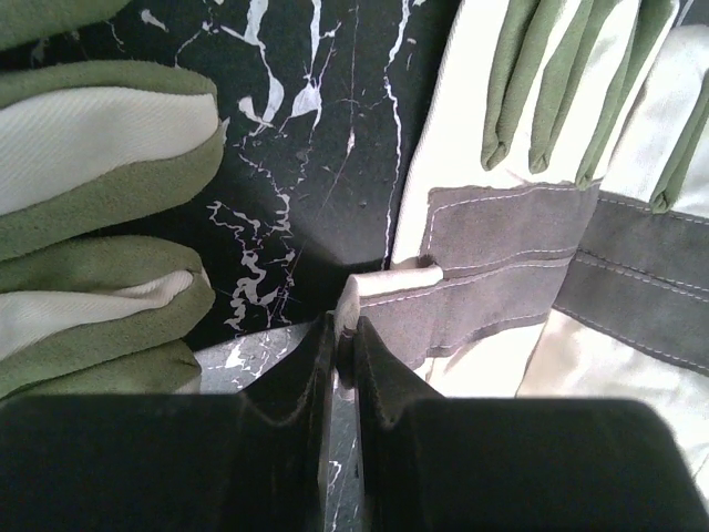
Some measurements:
Depth to the glove at (x=109, y=143), please. (in metres) 0.078m
Where's the glove at (x=109, y=143) relative to the claw, left or right? left
